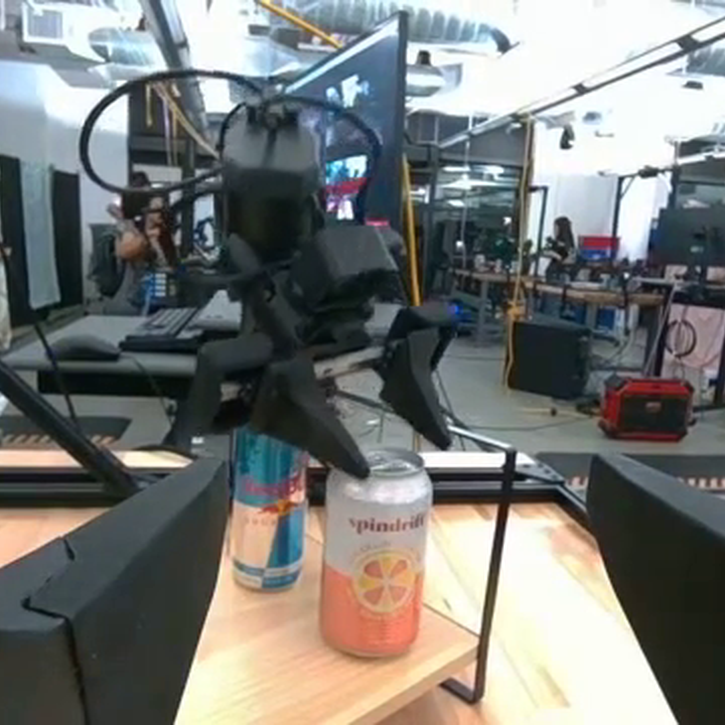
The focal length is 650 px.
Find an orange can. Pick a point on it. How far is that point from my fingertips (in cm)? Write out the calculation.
Where the fingertips would meet: pixel (416, 478), depth ≈ 10.9 cm
Orange can: pixel (379, 506), depth ≈ 38.6 cm
Ahead = object depth − fingertip depth = 38.6 − 10.9 = 27.7 cm
Right of the fingertips ≈ 0.5 cm
Down from the fingertips ≈ 6.4 cm
Total distance = √(ahead² + right² + down²) = √(27.7² + 0.5² + 6.4²) = 28.4 cm
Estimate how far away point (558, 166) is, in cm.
544.3
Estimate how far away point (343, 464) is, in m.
0.375
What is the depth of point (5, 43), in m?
4.574
